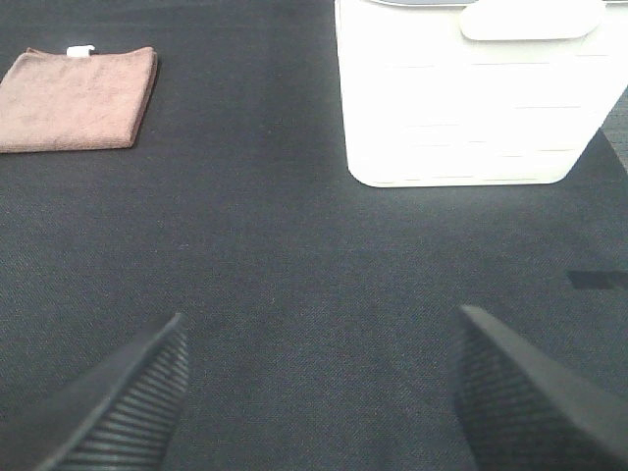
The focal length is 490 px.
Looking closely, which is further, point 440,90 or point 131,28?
point 131,28

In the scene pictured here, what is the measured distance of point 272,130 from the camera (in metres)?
0.54

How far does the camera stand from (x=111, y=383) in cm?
8.9

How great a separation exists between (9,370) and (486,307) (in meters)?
0.37

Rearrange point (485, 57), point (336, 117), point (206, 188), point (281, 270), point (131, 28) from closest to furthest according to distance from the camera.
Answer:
1. point (485, 57)
2. point (281, 270)
3. point (206, 188)
4. point (336, 117)
5. point (131, 28)

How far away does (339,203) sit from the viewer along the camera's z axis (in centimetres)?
47.1

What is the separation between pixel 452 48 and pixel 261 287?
23.5 cm

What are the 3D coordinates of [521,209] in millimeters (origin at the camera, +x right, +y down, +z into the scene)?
(196, -9, 468)

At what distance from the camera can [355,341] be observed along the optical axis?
38.0cm

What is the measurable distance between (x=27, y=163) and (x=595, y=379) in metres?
0.54

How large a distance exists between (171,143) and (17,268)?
18.8cm

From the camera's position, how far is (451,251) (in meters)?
0.44

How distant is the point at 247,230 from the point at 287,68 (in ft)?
0.84

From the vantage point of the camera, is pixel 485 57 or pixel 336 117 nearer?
pixel 485 57

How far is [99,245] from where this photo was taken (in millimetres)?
437

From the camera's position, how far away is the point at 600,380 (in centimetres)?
36.3

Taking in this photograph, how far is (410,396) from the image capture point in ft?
1.16

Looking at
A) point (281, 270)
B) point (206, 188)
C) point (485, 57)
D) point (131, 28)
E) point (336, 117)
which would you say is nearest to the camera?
point (485, 57)

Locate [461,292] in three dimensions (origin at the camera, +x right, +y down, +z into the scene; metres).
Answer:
(0.123, 0.062, 0.409)

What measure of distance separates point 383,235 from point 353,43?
17.2 centimetres

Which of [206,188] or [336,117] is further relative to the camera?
[336,117]

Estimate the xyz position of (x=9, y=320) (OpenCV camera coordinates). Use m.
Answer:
(-0.240, 0.080, 0.391)

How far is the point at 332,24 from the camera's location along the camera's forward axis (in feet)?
2.22
